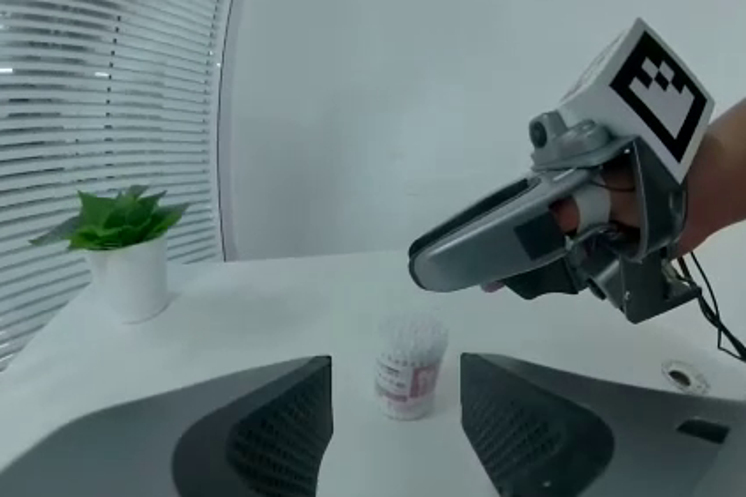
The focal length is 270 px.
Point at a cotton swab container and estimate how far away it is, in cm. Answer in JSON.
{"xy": [411, 363], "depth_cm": 15.6}
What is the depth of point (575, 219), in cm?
11.3
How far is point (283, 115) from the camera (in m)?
0.673
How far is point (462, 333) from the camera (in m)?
0.301
